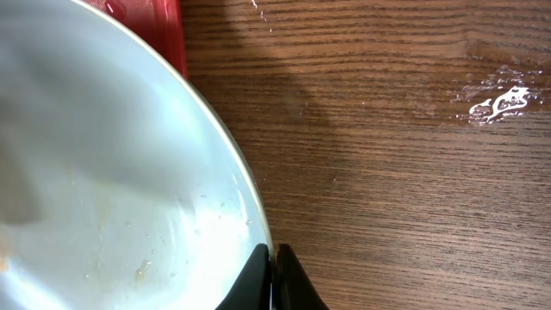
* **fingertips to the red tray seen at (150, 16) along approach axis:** 4.7 centimetres
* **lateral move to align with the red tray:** left 4.8 centimetres
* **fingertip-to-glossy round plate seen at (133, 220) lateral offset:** left 5.9 centimetres
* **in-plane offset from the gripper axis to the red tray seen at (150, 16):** left 4.8 centimetres / up 7.5 centimetres
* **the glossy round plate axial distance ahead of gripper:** 2.2 centimetres
